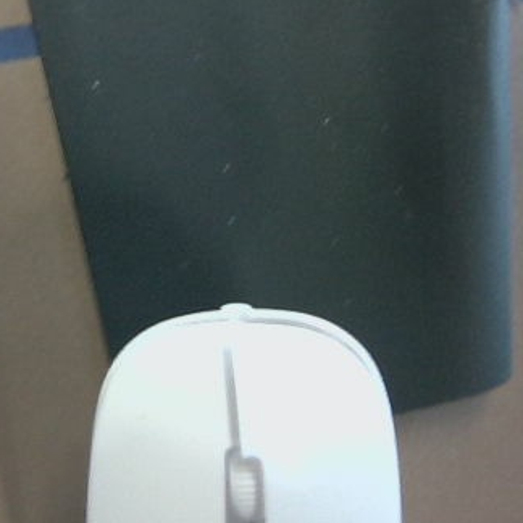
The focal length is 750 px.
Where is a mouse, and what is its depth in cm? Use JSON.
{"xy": [242, 444], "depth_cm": 12.8}
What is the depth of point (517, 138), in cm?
23.1
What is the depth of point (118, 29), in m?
0.22
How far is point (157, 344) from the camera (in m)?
0.13
